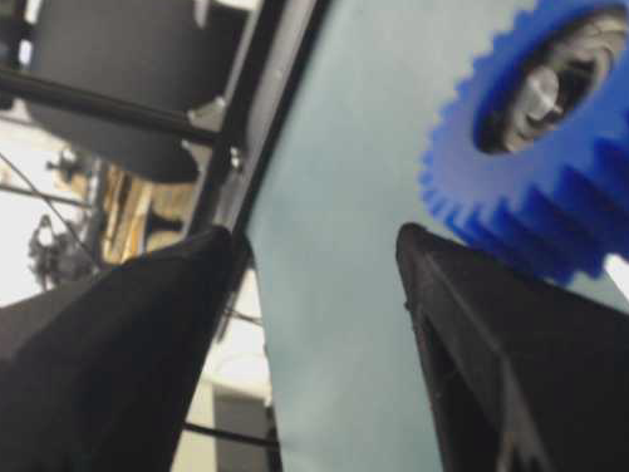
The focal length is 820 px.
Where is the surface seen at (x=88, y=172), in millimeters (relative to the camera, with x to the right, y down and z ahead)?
(-1181, -331, 4251)

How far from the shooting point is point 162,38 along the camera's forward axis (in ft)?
5.517

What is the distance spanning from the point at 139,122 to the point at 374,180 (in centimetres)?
38.9

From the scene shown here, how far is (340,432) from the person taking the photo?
0.392 metres

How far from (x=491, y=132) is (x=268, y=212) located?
1.460ft

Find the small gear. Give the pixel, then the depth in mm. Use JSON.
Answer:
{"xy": [564, 198], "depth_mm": 118}

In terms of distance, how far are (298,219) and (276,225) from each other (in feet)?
0.151

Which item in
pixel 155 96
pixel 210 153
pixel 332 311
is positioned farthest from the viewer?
pixel 155 96

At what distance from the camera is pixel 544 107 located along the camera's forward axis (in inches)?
5.42

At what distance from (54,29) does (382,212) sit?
161.0cm

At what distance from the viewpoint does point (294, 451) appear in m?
0.445

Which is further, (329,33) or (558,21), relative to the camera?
(329,33)

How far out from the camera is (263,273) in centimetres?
57.0

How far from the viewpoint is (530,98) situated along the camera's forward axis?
14.3 centimetres

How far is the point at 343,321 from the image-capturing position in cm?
41.6

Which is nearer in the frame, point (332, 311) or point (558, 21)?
point (558, 21)

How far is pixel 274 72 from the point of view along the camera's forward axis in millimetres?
687

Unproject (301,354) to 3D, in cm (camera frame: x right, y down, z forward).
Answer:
(-0.7, 6.7, 46.3)
